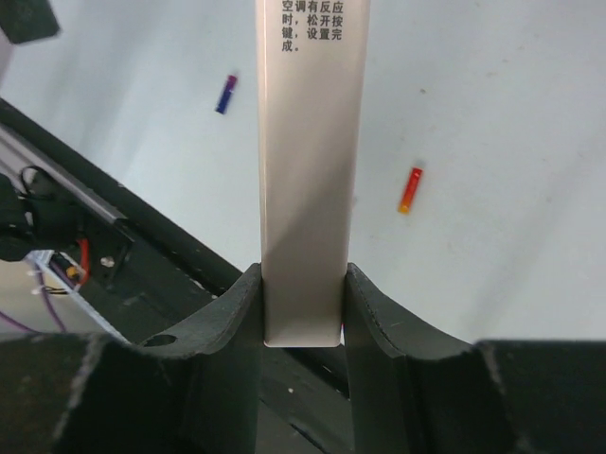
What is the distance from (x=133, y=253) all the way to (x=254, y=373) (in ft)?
1.298

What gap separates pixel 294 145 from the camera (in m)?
0.105

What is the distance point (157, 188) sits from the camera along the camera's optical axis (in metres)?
0.452

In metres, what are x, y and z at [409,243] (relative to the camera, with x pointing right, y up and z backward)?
(0.095, -0.013, -0.344)

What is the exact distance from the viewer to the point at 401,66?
349 mm

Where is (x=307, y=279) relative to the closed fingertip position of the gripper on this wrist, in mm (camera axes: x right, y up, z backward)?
(1, 0, 27)

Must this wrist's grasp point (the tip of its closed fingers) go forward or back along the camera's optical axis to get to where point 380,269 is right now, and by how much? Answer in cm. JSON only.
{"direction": "forward", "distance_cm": 20.4}

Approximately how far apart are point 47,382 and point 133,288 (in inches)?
18.34

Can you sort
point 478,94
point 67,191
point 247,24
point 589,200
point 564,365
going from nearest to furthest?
point 564,365, point 589,200, point 478,94, point 247,24, point 67,191

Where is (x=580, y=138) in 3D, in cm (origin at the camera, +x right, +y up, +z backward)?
(22.2, 7.4, -29.7)

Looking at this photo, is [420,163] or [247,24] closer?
[420,163]

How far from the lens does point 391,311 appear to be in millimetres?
94

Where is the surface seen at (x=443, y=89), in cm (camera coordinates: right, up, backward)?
(12.5, 12.8, -33.6)

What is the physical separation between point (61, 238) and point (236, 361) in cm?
45.6

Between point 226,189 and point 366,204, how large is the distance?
0.160 metres

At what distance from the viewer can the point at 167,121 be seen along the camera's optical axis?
448mm

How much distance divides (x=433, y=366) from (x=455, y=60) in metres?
0.356

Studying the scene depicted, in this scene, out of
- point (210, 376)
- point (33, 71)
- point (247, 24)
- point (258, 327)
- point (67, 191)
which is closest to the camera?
point (210, 376)

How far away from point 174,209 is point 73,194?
16.1 cm

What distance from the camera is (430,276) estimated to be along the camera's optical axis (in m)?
0.337

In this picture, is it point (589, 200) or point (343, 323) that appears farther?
point (589, 200)

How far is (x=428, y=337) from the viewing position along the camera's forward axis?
7.6 centimetres

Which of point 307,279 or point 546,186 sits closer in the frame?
point 307,279

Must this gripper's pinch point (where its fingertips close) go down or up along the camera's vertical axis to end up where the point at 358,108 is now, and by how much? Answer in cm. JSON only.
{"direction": "up", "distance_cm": 5.0}

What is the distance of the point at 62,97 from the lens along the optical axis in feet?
1.689

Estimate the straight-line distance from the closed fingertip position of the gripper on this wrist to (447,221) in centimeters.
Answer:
22.4

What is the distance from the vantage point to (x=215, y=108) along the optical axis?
41.5 centimetres
